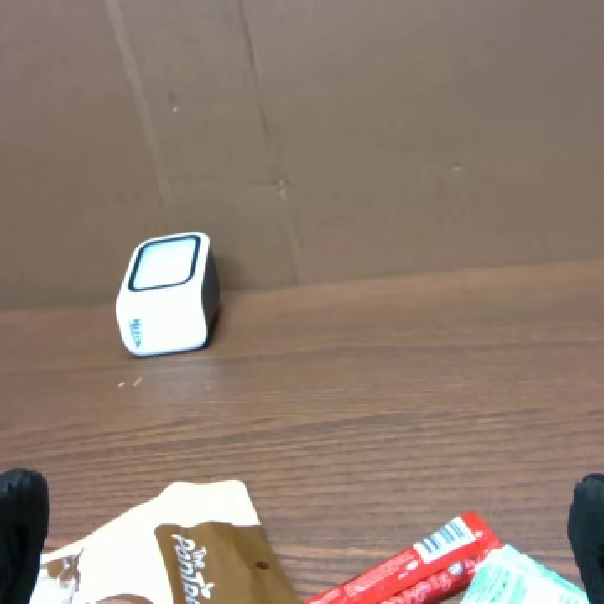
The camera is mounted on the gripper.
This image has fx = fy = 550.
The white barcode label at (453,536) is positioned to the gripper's right.
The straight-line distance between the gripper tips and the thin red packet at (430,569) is 0.22 meters.
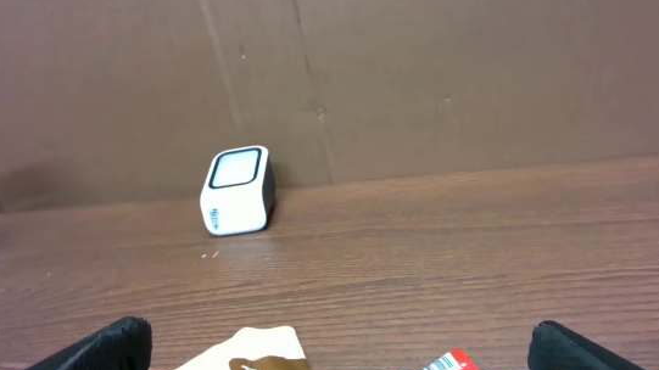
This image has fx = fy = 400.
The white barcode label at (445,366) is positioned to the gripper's right.
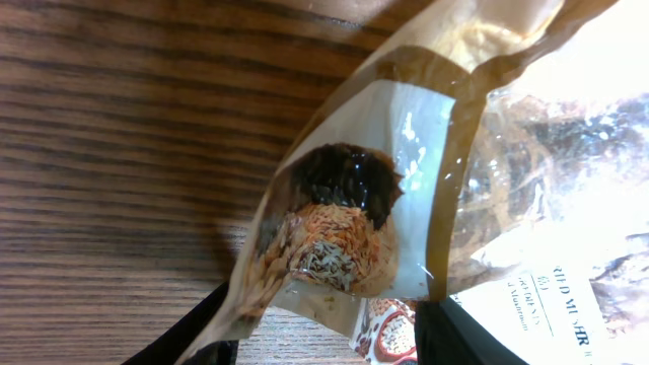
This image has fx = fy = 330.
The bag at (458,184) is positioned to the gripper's right.
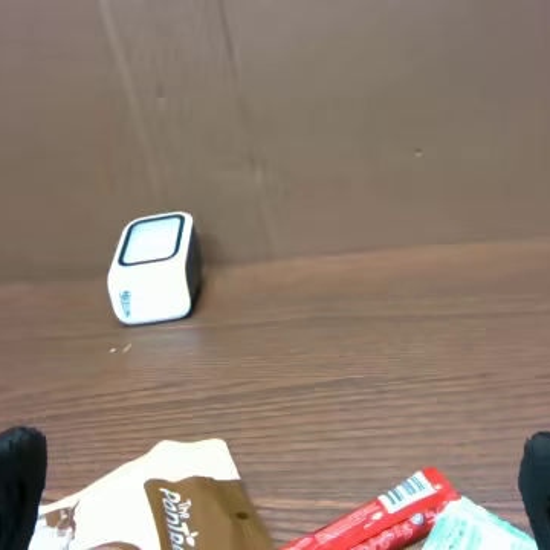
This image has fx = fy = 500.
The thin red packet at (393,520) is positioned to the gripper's right.
